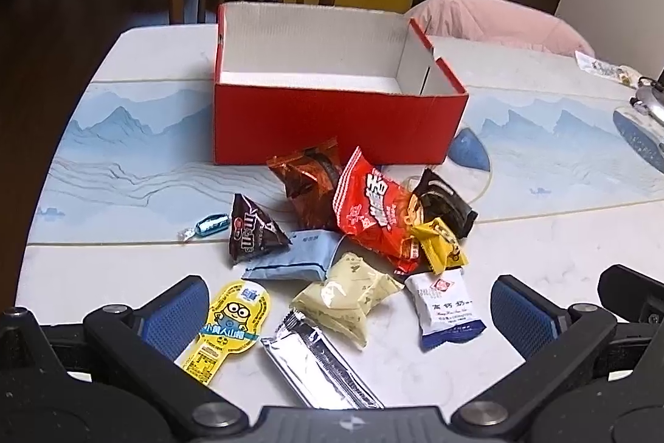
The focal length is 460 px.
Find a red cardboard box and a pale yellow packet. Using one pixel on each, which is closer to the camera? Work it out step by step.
Red cardboard box: pixel (338, 90), depth ≈ 45.6 cm
Pale yellow packet: pixel (346, 294), depth ≈ 36.1 cm
Depths: 36.1 < 45.6
Closer: pale yellow packet
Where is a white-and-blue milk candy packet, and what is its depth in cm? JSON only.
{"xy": [444, 306], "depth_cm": 39.2}
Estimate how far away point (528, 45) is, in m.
1.038
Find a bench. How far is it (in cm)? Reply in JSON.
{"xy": [568, 247], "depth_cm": 50.2}
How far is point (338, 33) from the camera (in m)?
0.643
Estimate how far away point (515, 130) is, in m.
0.673
